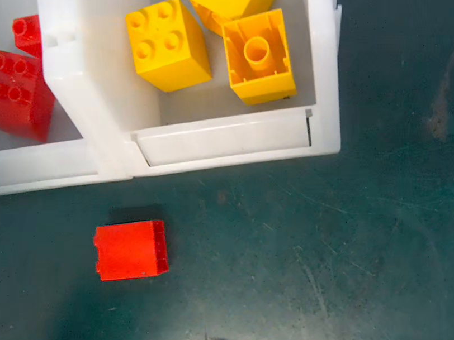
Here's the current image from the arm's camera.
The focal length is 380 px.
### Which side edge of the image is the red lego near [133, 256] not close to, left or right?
Right.

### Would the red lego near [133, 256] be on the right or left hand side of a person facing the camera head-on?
Right.

